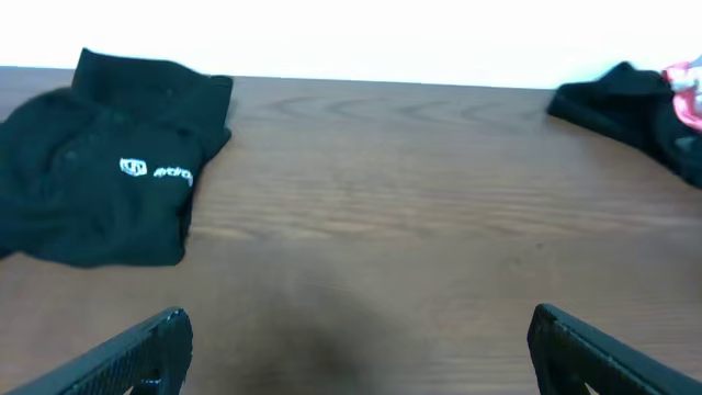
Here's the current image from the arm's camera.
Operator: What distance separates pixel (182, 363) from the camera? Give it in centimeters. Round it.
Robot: about 9 cm
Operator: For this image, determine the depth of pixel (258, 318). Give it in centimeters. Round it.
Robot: about 28 cm
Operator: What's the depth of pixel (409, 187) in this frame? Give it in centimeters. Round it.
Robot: about 41 cm
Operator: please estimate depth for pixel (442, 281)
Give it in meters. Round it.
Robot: about 0.32 m
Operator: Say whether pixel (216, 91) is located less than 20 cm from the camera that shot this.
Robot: nope
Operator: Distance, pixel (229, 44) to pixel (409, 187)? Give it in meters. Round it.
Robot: about 0.37 m
